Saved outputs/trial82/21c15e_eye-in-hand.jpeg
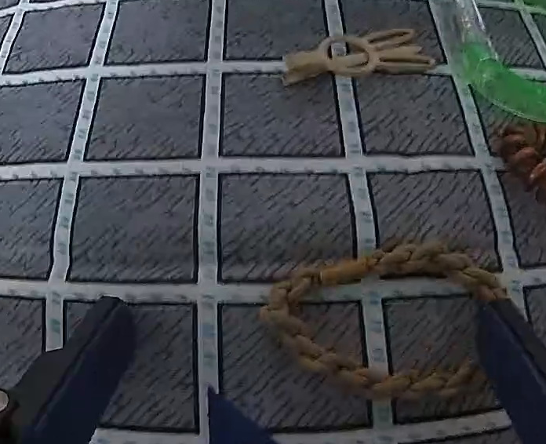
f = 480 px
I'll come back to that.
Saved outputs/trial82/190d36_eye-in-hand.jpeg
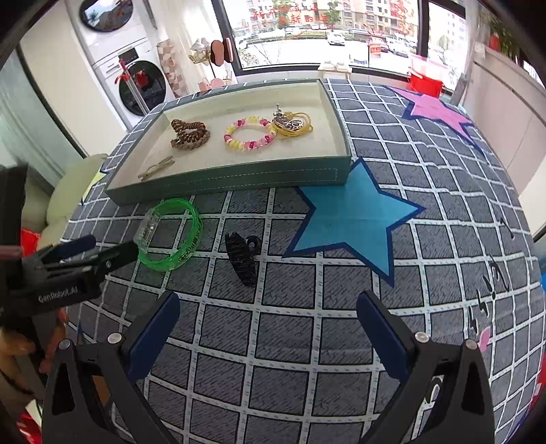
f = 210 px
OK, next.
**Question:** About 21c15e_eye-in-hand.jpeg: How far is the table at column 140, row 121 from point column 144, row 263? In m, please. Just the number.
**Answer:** 0.047

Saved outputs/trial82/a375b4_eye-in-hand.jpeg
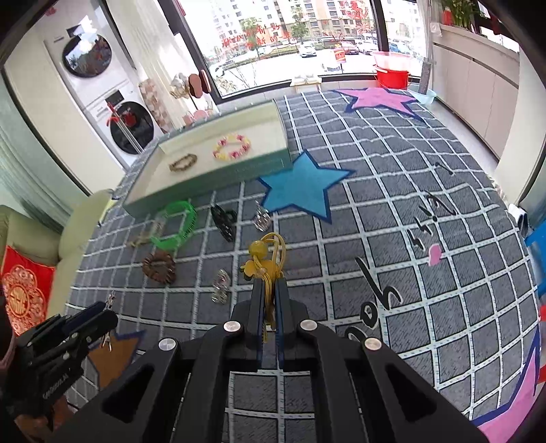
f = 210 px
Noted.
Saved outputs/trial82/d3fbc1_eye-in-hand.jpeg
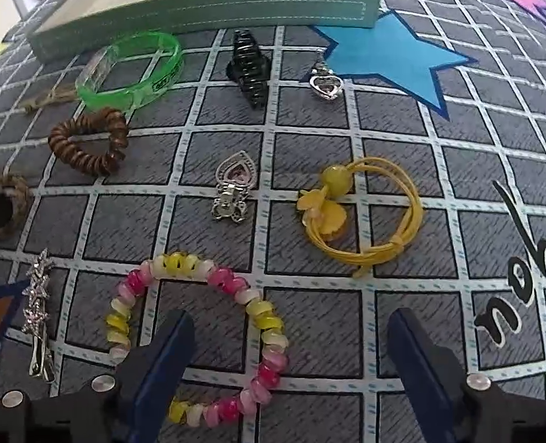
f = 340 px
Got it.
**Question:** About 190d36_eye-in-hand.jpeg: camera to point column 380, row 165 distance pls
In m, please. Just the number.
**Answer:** 0.190

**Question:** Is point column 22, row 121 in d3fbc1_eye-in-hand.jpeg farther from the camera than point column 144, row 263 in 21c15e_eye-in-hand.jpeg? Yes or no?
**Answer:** yes

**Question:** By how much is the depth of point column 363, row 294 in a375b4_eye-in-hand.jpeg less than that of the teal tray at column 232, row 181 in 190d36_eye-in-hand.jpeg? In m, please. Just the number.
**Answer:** 0.032

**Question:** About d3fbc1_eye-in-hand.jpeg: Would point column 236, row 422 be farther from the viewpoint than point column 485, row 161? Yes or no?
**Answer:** no

